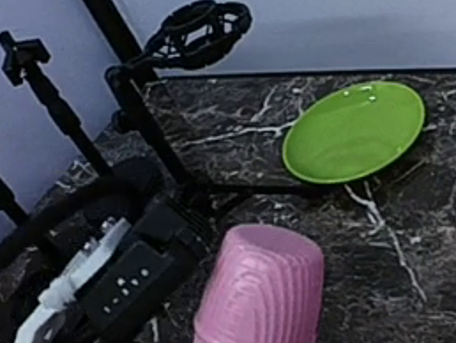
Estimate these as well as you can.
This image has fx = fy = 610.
Query: So how far away from us is the green plate in this picture?
[1] 13.5 centimeters
[2] 29.1 centimeters
[3] 62.5 centimeters
[4] 6.3 centimeters
Result: [3] 62.5 centimeters
Query: The green plate — how wide is it in reality?
[1] 14.8 centimeters
[2] 32.2 centimeters
[3] 21.9 centimeters
[4] 47.5 centimeters
Result: [1] 14.8 centimeters
